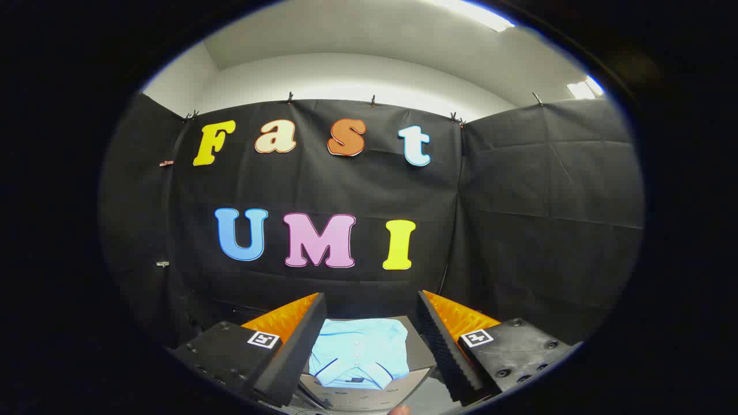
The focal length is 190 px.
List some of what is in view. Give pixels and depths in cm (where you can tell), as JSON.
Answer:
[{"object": "folded light-blue button-up shirt", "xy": [358, 351], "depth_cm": 39.1}, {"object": "grey box-like bench", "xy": [418, 357]}]

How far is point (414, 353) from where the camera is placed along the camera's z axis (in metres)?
0.379

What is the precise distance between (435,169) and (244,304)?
140.0 centimetres

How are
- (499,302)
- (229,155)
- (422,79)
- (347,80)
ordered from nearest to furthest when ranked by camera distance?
(499,302) → (229,155) → (347,80) → (422,79)

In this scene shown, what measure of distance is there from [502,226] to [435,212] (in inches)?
14.90

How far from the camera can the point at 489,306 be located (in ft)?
2.214

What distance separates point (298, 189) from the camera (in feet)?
2.845

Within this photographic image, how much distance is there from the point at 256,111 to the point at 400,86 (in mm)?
961

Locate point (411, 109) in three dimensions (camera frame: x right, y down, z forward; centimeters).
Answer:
(23.3, -75.3, 98.0)

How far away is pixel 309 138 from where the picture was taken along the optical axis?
2.874 ft

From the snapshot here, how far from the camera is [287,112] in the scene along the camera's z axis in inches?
33.41

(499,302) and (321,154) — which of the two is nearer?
(499,302)

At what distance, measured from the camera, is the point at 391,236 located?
37.20 inches

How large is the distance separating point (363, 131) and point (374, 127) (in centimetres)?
7.0

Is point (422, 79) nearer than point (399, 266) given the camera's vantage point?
No

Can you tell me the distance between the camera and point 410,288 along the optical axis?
96.0cm

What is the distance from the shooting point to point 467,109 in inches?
43.06

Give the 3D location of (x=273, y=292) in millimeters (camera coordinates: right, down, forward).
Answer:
(-531, 470, 823)
